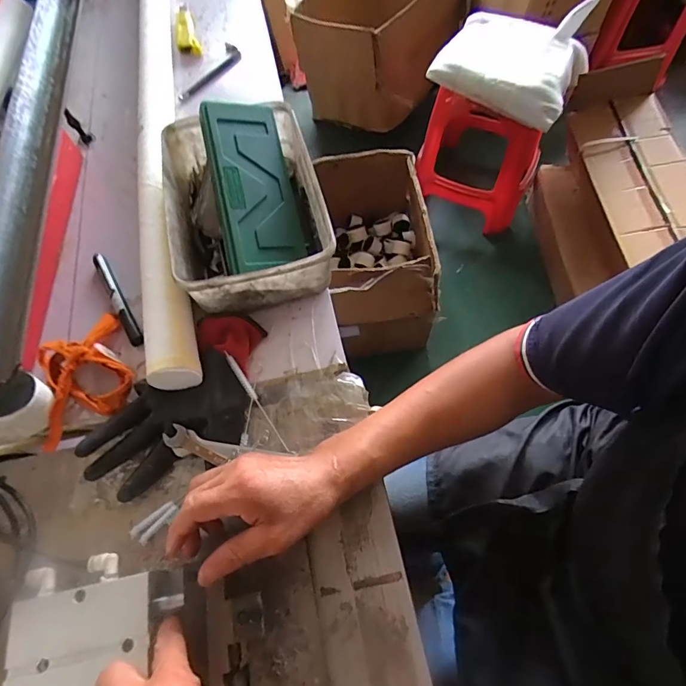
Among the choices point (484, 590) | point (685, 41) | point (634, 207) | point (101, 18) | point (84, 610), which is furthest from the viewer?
point (685, 41)

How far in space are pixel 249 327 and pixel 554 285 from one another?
1333 mm

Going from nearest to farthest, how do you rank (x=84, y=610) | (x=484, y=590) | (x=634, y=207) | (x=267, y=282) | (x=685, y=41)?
(x=84, y=610) < (x=267, y=282) < (x=484, y=590) < (x=634, y=207) < (x=685, y=41)

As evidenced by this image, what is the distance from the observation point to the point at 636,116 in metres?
1.314

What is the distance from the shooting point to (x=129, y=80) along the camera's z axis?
0.715 meters

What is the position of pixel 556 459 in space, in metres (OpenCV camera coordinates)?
(0.270, 0.147, 0.529)

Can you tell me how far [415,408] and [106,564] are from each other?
0.306m

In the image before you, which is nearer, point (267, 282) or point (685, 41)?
point (267, 282)

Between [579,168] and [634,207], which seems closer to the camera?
[634,207]

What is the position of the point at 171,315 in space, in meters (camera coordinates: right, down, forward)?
(-0.171, -0.027, 0.417)

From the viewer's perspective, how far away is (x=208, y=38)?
75.8 cm

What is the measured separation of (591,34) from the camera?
1390 mm

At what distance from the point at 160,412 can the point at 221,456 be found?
7.8 centimetres

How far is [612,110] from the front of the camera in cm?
133.9

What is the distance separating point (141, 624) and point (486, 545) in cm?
38.6

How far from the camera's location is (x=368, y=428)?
0.400 meters

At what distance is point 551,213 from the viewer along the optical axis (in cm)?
144.0

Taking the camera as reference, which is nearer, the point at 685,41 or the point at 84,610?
the point at 84,610

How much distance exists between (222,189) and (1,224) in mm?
242

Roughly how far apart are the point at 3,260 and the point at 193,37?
1.786ft

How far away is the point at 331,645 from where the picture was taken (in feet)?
1.162

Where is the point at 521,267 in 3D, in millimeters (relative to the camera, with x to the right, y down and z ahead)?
(634, -269, 1483)

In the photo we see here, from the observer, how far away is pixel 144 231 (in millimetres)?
491
